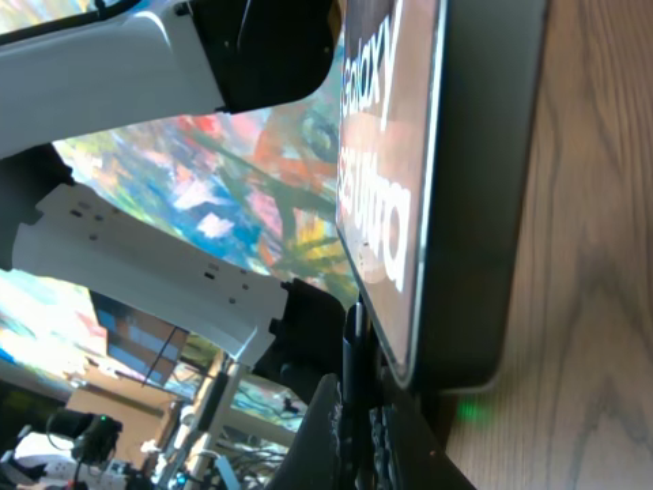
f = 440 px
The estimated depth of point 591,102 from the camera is 38.8 cm.
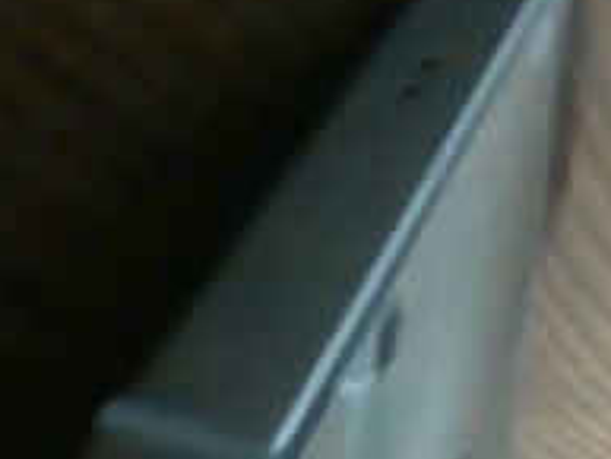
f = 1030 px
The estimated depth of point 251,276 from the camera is 6.7 cm.
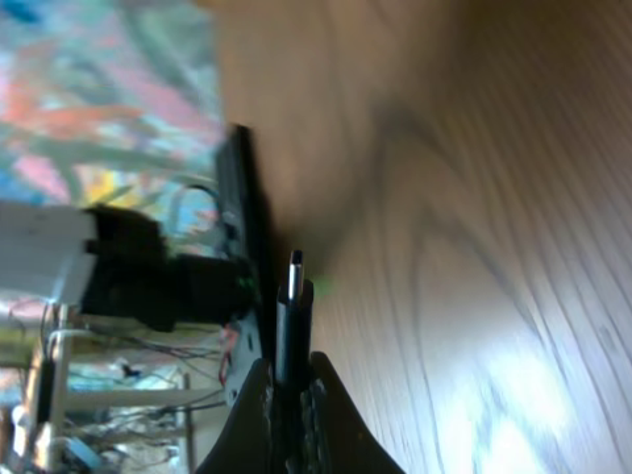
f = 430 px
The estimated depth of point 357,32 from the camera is 37.1 cm.
